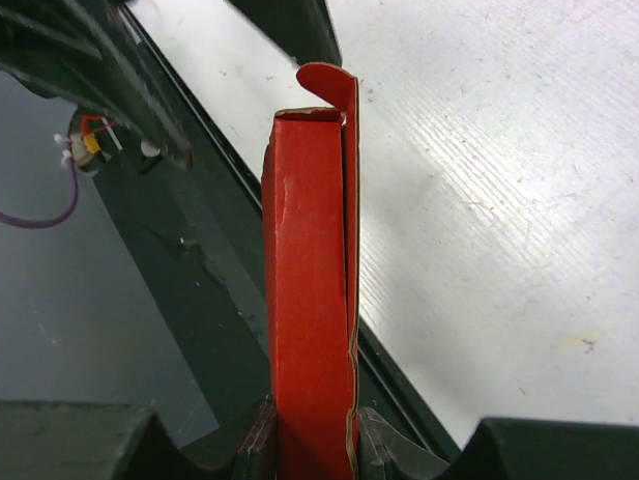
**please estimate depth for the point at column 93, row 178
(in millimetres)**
Maybe 393 millimetres.

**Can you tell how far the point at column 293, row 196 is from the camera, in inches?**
Estimated at 4.7 inches.

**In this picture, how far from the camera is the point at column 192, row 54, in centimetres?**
Somewhere near 36.3 centimetres.

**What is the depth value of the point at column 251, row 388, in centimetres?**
I'd say 32.1 centimetres.

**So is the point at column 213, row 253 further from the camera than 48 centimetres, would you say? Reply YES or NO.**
NO

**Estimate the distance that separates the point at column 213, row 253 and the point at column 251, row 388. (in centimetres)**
~11.3 centimetres

